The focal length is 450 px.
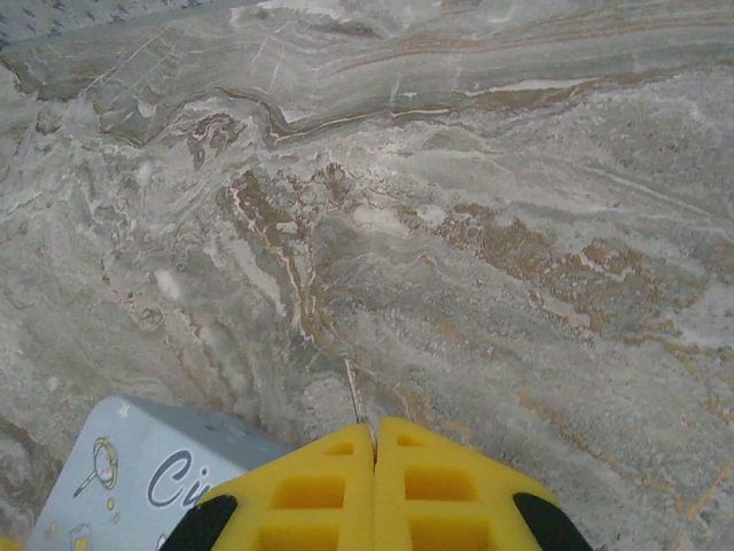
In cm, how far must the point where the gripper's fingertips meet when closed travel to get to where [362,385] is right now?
14.0

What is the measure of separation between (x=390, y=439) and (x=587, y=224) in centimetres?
17.7

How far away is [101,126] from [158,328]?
0.230 m

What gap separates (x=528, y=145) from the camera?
0.792 feet

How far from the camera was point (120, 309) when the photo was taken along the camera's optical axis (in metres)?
0.318

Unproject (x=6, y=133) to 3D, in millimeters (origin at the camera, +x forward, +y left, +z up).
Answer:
(475, 388, 152)

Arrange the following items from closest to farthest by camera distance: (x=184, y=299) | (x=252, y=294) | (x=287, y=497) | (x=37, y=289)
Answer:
(x=287, y=497) → (x=252, y=294) → (x=184, y=299) → (x=37, y=289)

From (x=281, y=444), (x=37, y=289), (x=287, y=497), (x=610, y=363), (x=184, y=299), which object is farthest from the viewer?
(x=37, y=289)

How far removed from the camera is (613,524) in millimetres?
174

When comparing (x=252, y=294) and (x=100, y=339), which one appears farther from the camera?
(x=100, y=339)

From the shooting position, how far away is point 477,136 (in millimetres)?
255

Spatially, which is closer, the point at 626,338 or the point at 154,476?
the point at 154,476

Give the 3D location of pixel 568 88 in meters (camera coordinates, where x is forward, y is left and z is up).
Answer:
(0.243, -0.109, 0.102)

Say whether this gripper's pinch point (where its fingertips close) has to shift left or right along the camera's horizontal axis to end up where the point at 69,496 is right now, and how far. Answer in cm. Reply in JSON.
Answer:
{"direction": "left", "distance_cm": 12.4}

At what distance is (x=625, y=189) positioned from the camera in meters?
0.214

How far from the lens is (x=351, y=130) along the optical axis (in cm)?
29.2

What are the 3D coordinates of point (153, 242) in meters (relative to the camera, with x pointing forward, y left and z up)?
(0.328, 0.159, 0.024)

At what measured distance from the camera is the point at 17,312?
1.189 ft

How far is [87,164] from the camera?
396mm

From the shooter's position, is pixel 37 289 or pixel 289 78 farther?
pixel 37 289

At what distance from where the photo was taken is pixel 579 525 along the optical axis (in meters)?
0.177

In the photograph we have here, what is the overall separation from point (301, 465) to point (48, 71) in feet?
1.945

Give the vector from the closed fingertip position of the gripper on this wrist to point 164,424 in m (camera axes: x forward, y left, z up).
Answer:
(0.084, 0.082, -0.023)

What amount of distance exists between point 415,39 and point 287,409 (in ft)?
0.817

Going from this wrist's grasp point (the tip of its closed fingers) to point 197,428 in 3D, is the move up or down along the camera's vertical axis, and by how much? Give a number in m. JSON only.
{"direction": "down", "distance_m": 0.029}

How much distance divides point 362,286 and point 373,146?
0.303 ft

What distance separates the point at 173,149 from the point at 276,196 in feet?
0.400
